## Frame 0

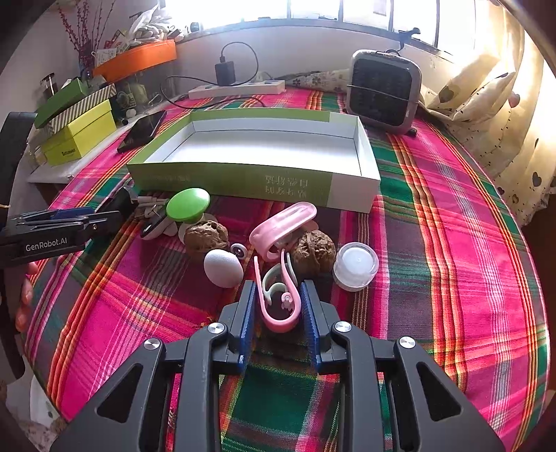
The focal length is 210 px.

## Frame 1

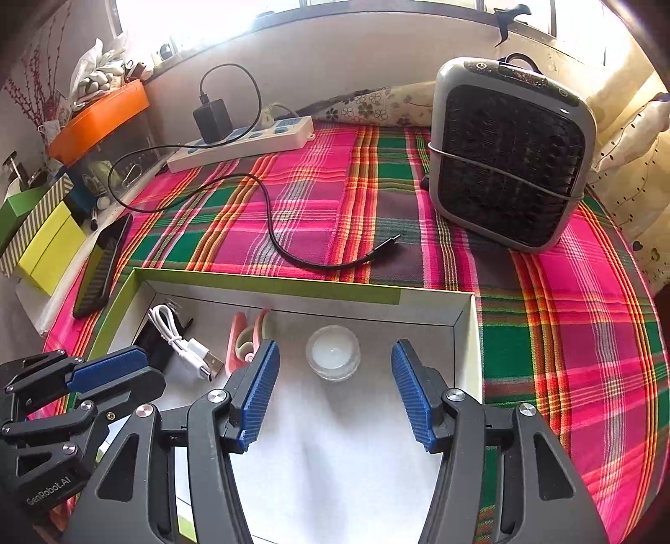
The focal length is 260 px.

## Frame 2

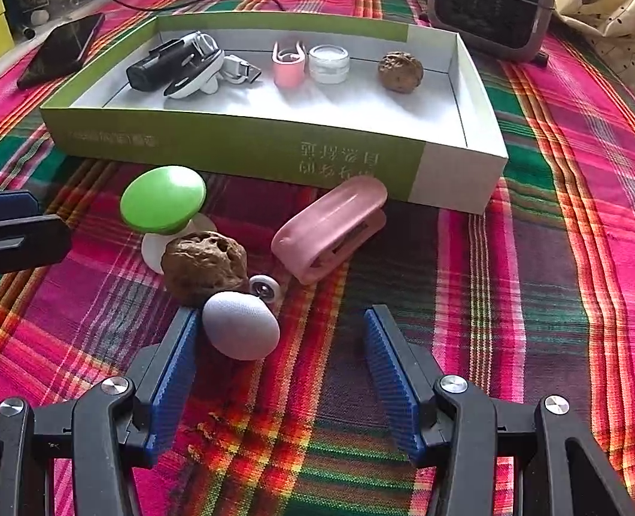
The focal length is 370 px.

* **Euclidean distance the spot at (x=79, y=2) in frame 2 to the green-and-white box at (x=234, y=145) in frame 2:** 58.3 centimetres
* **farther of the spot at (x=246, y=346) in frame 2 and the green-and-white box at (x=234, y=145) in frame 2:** the green-and-white box at (x=234, y=145) in frame 2
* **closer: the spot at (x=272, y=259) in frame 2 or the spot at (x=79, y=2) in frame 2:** the spot at (x=272, y=259) in frame 2
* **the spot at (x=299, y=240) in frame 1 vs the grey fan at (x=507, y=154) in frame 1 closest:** the grey fan at (x=507, y=154) in frame 1
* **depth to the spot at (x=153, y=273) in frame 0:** 13.8 centimetres
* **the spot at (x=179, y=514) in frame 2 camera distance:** 9.0 centimetres
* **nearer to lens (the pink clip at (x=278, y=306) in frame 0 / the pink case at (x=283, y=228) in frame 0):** the pink clip
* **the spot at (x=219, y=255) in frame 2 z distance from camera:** 11.7 centimetres
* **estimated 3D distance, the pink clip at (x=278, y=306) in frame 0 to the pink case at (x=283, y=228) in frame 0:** 4.8 centimetres
